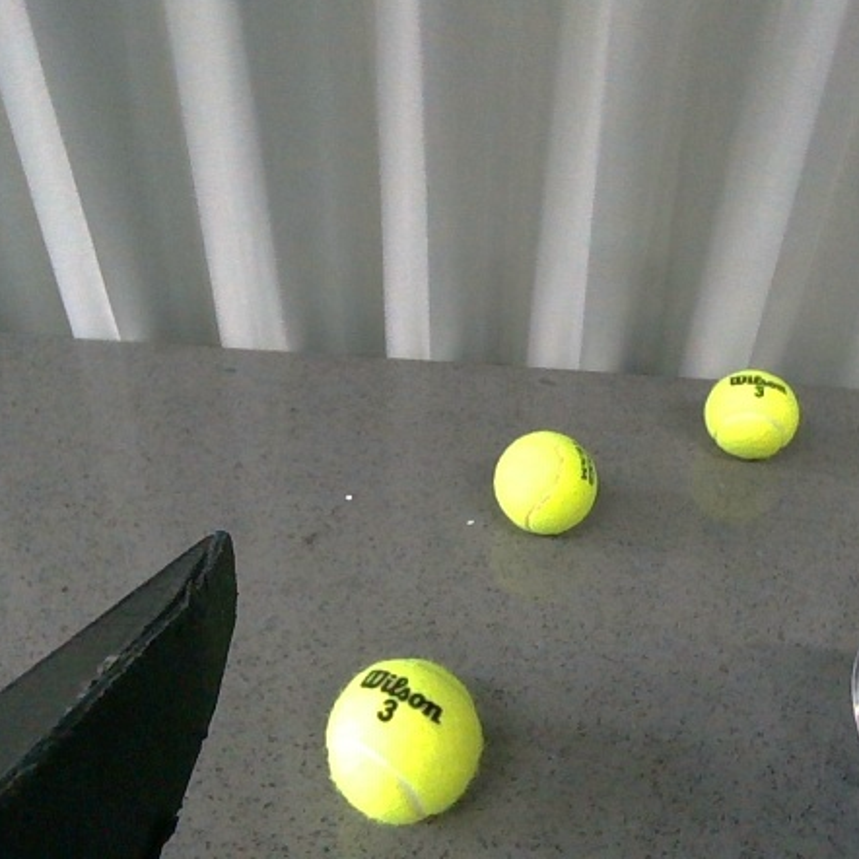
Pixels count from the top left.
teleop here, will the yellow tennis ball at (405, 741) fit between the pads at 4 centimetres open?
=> No.
